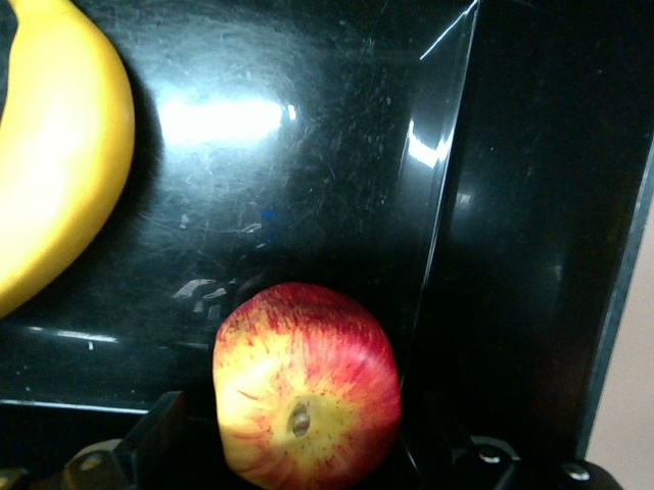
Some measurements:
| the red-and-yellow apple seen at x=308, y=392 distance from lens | 4.9 inches |
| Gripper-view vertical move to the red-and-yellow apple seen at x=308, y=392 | up |
